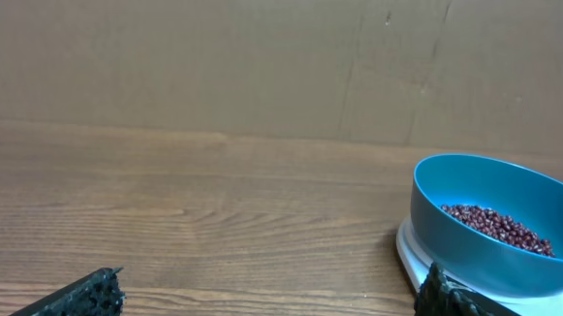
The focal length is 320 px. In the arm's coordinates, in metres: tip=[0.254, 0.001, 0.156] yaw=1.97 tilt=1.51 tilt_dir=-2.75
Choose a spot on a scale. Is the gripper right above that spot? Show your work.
Scale: pixel (555, 311)
Spot straight below the gripper: below the picture
Error right in the picture ~ 0.262 m
Error up in the picture ~ 0.115 m
Picture right, in the arm's axes = (cos(yaw), sin(yaw)) = (cos(1.97), sin(1.97)) = (-0.389, 0.921)
Picture up, in the arm's axes = (-sin(yaw), cos(yaw)) = (-0.921, -0.389)
Move = error right * picture right + error up * picture up = 0.262 * (-0.389, 0.921) + 0.115 * (-0.921, -0.389) = (-0.208, 0.197) m
Target = tip + move = (0.254, 0.001) + (-0.208, 0.197) = (0.046, 0.198) m
Length of the move = sqrt((-0.208)**2 + 0.197**2) = 0.286 m
Lined up (within 0.02 m)? 0.286 >= 0.02, so no
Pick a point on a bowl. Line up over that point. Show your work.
Bowl: pixel (458, 178)
Spot straight below the gripper: below the picture
Error right in the picture ~ 0.225 m
Error up in the picture ~ 0.252 m
Picture right, in the arm's axes = (cos(yaw), sin(yaw)) = (cos(1.97), sin(1.97)) = (-0.389, 0.921)
Picture up, in the arm's axes = (-sin(yaw), cos(yaw)) = (-0.921, -0.389)
Move = error right * picture right + error up * picture up = 0.225 * (-0.389, 0.921) + 0.252 * (-0.921, -0.389) = (-0.320, 0.109) m
Target = tip + move = (0.254, 0.001) + (-0.320, 0.109) = (-0.066, 0.110) m
Length of the move = sqrt((-0.320)**2 + 0.109**2) = 0.338 m
Lined up already (within 0.02 m)? 0.338 >= 0.02, so no
